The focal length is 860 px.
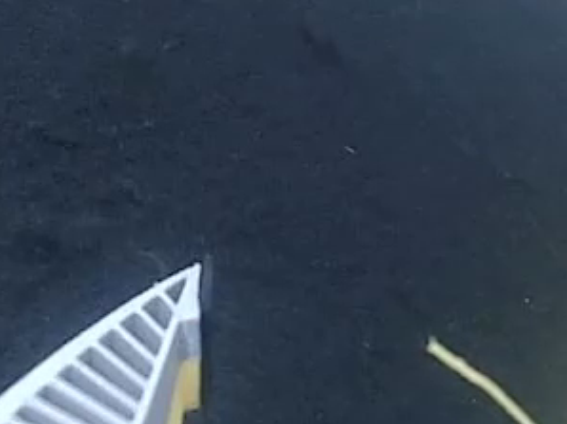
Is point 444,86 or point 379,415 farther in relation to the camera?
point 444,86

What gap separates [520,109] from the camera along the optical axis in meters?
0.347

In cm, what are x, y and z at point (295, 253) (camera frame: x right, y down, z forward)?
(0.4, 1.3, 26.6)

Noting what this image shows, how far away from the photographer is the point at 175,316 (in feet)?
0.381

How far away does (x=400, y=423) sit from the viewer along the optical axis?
24.2cm

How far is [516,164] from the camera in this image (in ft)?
1.064

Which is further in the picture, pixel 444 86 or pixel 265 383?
pixel 444 86

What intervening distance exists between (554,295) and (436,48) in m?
0.118

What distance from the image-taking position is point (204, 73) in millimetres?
304

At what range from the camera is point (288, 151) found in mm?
292

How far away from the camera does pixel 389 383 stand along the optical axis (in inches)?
9.79

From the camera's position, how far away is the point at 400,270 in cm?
27.5

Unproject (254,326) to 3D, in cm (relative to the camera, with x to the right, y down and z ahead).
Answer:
(-0.8, 3.2, 24.6)

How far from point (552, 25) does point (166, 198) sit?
221mm

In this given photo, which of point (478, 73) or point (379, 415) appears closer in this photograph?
point (379, 415)

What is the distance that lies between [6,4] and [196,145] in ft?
0.278

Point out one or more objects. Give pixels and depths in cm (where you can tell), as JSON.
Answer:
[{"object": "black table", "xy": [96, 73], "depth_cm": 28.8}, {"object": "thin yellow thread", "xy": [505, 400]}]

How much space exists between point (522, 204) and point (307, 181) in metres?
0.083
